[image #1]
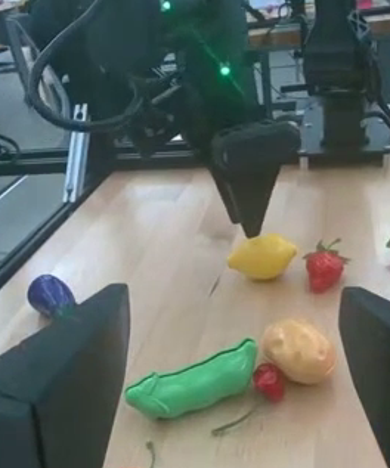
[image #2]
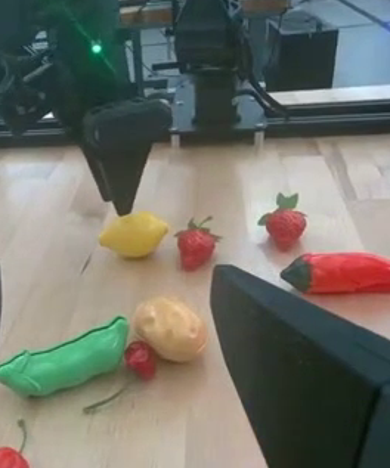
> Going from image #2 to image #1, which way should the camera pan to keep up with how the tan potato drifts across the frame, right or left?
right
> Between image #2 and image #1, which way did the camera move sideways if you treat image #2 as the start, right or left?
left
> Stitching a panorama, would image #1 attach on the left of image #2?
yes
